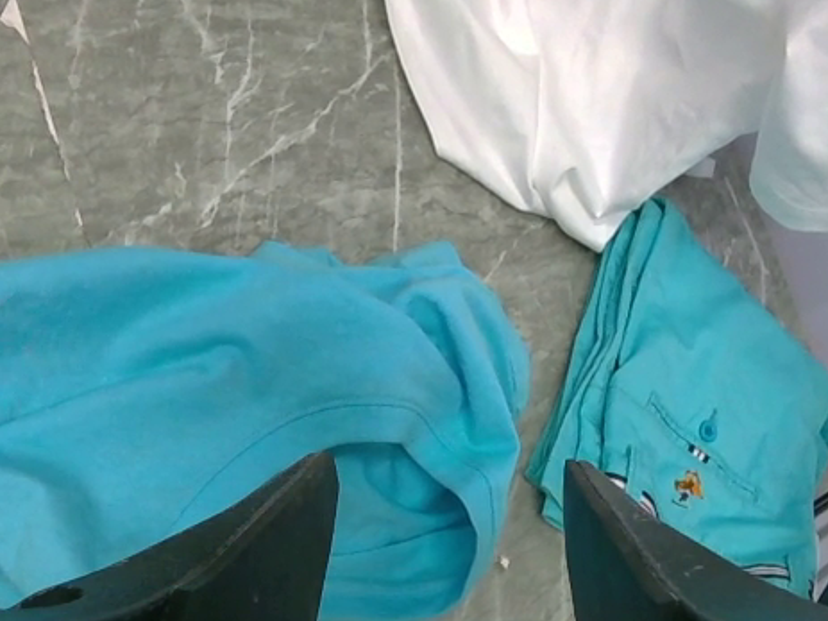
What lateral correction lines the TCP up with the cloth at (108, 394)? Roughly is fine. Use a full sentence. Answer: To line the gripper up with the cloth at (108, 394), it needs to move 143 millimetres to the left.
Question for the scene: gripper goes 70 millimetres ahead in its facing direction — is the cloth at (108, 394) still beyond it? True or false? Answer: True
